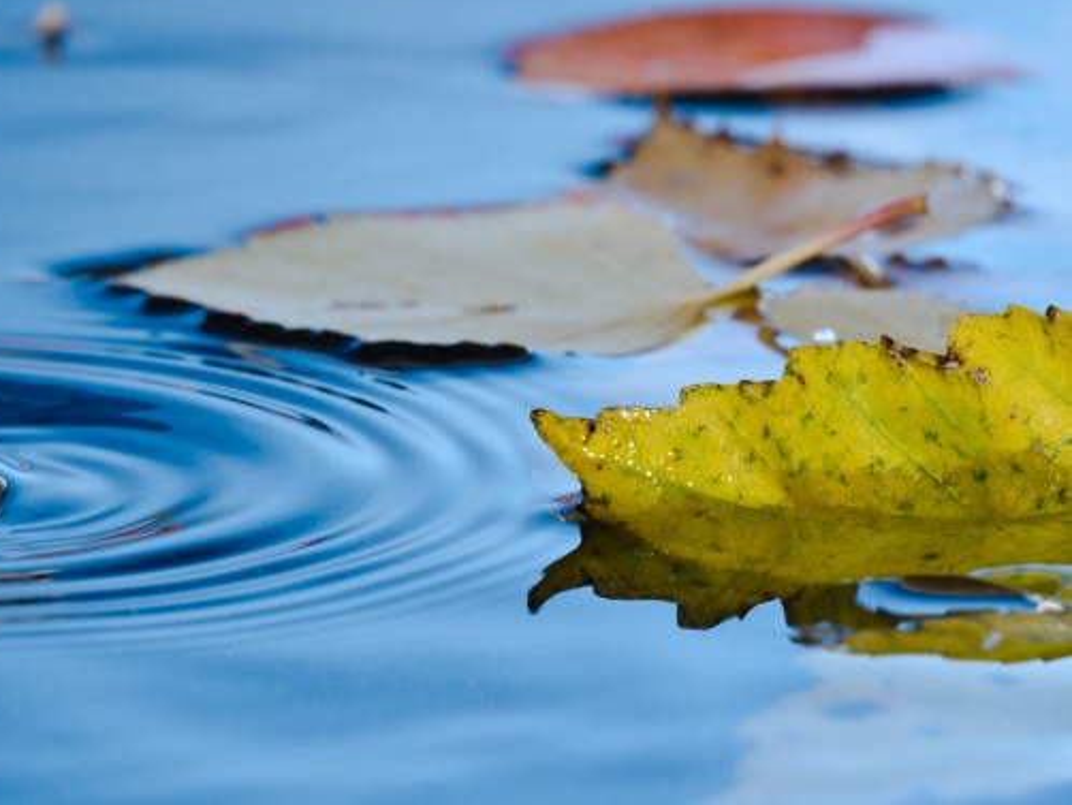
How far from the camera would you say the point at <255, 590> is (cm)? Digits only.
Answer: 23.1
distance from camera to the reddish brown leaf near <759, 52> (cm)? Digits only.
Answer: 37.4
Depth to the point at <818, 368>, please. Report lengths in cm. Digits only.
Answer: 23.3
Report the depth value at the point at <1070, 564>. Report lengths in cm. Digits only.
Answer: 22.9
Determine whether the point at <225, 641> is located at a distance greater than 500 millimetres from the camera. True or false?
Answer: false
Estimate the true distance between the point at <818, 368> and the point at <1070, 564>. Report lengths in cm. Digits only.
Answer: 1.9
